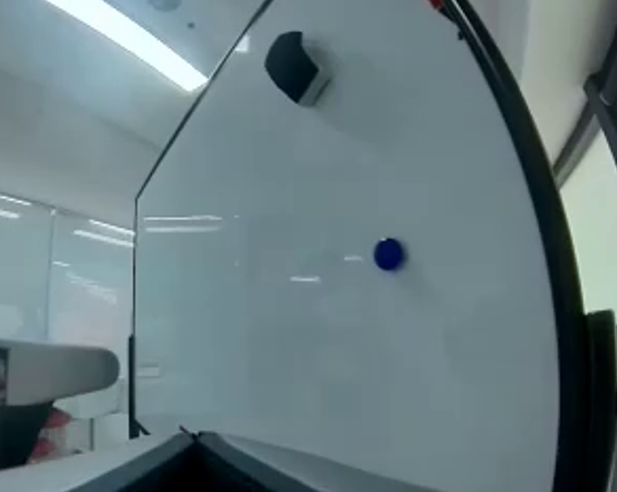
- What distance is the spot at 337,47 from the camera at, in m? Roughly is fine. Number only.
= 0.4
- Need the camera-distance difference: the spot at 7,184 minus the spot at 132,45. Give it in m. Roughly is fine. Number only.
= 0.3
- If I'm looking through this camera, how far away is the spot at 326,13, in m? Roughly is fine. Number only.
= 0.4
